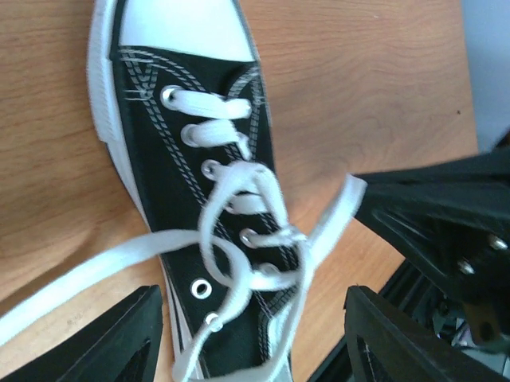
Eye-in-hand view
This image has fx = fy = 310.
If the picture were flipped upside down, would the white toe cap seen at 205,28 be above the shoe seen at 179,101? no
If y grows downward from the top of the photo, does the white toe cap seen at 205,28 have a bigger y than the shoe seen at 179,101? no
